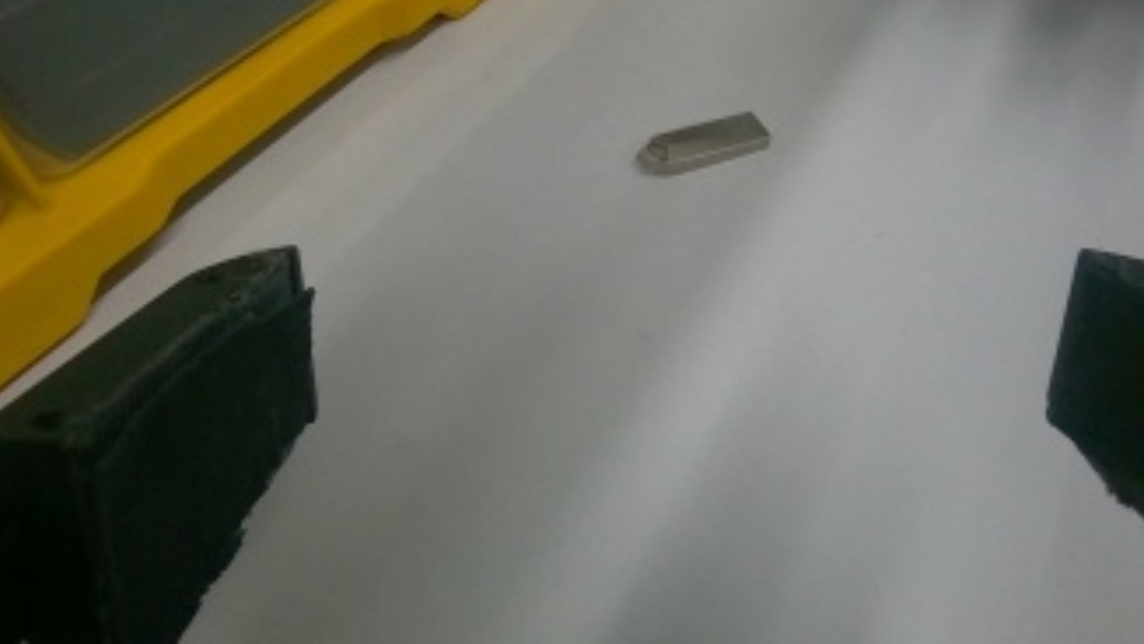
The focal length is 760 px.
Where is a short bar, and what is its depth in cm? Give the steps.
Position in the image: (708, 141)
Edge pixels: (638, 162), (763, 129)
Span in pixels = √((763 - 638)² + (162 - 129)²) = 129 px
Real span ≈ 4.0 cm
Depth = focal length × real span / span in pixels = 760 × 4.0 / 129 = 23.6 cm
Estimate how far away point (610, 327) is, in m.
0.187
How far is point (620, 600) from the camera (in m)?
0.148
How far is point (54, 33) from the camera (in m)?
0.152
